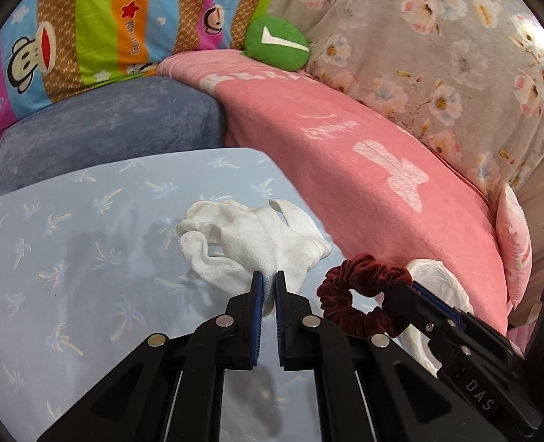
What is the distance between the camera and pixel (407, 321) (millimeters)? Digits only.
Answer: 108
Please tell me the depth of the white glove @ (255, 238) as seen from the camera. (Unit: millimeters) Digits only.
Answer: 133
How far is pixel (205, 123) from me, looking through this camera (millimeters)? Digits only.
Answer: 596
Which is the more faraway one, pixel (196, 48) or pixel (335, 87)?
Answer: pixel (335, 87)
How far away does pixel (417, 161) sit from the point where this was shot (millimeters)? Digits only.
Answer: 607
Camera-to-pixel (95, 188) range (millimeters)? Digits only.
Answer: 263
